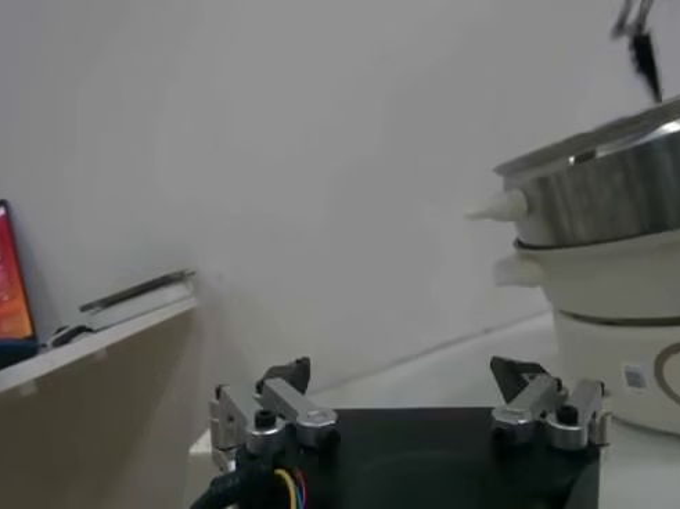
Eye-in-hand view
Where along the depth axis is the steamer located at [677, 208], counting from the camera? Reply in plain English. The range from the camera to the steamer located at [677, 208] is 0.242 meters.
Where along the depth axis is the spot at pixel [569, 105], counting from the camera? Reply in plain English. The range from the camera to the spot at pixel [569, 105] is 0.626 meters.
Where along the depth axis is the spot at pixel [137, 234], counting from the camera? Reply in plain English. The range from the camera to the spot at pixel [137, 234] is 0.754 meters.
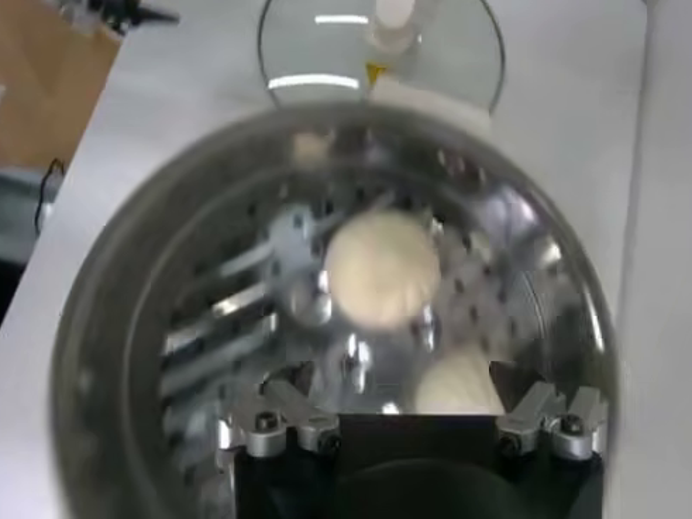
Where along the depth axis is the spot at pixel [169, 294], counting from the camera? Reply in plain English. The range from the camera to the spot at pixel [169, 294] is 0.312 meters.
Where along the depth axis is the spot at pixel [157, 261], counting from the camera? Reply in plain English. The range from the camera to the spot at pixel [157, 261] is 0.302 meters.
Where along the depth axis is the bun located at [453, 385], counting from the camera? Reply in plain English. The range from the camera to the bun located at [453, 385] is 0.288 meters.
